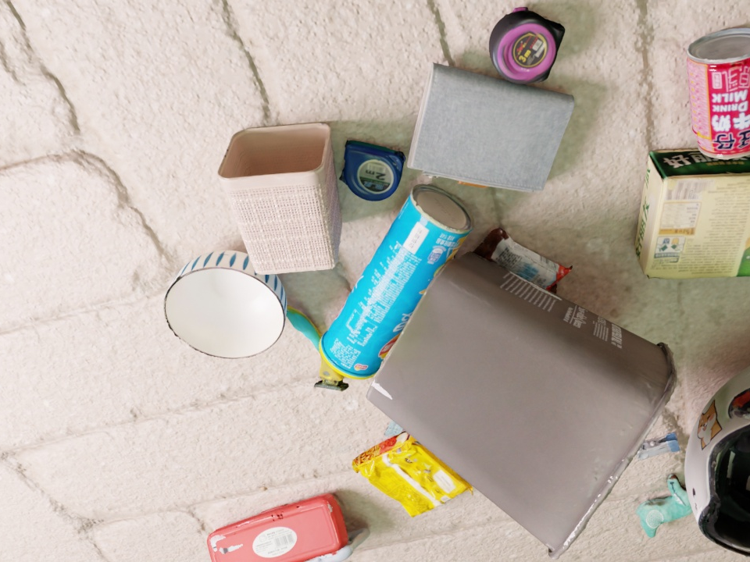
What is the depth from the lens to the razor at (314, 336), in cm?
79.3
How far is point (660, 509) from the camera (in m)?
0.97
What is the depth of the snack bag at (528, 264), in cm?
74.0
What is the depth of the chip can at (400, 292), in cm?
72.4
